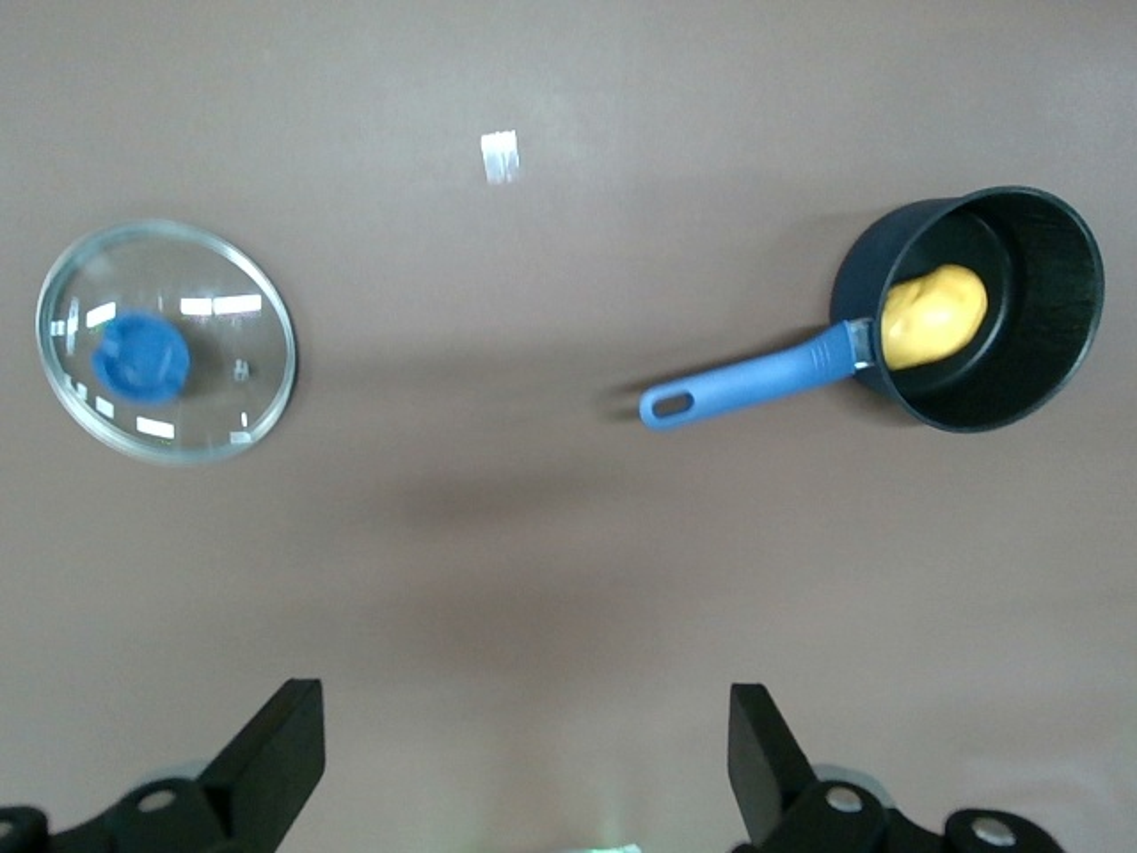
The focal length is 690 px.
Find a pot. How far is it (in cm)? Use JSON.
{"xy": [1040, 347], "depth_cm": 53.4}
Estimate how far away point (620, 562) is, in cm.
58.3
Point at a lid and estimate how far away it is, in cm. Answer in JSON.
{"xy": [214, 382], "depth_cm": 50.4}
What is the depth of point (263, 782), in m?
0.12
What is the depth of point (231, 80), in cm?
45.3
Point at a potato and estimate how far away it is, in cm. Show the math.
Location: (933, 318)
Opposite edges: (915, 278), (948, 355)
Size in the image = √((948 - 915)² + (355 - 278)²) = 84 px
Real size ≈ 6.5 cm
Depth = focal length · real size / size in the image = 690 · 6.5 / 84 = 53.4 cm
